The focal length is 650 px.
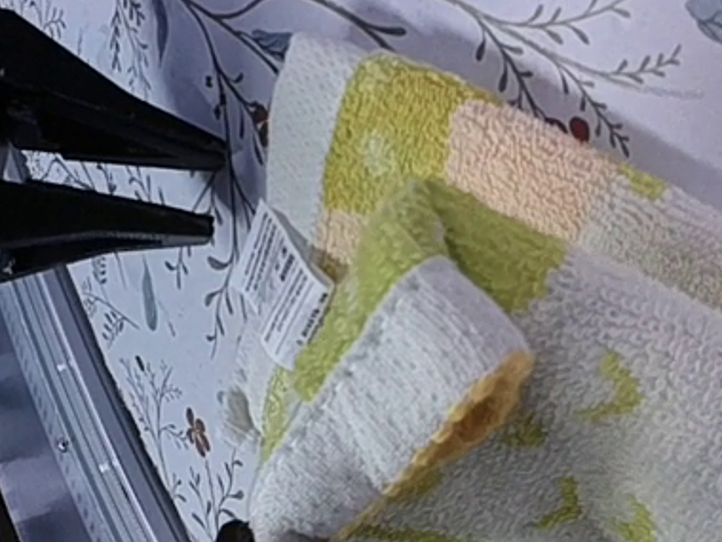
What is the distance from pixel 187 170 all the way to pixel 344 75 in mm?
81

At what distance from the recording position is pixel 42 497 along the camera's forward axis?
0.516 meters

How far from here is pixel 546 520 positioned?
97mm

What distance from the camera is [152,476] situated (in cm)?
32.0

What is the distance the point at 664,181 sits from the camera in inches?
3.96

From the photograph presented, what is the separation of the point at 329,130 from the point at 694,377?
0.088m

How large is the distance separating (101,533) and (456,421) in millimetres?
380

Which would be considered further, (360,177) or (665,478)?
(360,177)

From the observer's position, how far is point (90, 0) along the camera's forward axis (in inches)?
9.74

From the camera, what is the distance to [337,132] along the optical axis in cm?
13.4

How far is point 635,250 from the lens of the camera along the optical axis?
96 millimetres

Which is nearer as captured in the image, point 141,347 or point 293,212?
point 293,212

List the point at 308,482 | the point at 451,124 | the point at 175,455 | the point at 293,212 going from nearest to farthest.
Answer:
the point at 308,482 → the point at 451,124 → the point at 293,212 → the point at 175,455

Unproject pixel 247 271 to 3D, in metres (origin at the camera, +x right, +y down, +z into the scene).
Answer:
(-0.031, 0.000, 0.174)

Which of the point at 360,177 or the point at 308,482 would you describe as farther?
the point at 360,177

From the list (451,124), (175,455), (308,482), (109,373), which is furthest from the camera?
(109,373)

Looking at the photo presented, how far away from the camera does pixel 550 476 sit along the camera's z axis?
94 mm

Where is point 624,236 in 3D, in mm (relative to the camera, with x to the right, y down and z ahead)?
(42, -5, 97)

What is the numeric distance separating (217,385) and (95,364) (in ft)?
0.518

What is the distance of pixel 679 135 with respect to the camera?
0.097m

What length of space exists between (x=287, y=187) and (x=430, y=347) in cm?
8.4

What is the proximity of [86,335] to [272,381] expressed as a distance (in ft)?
0.719

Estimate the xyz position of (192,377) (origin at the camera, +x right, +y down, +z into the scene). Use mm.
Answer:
(-62, 41, 236)
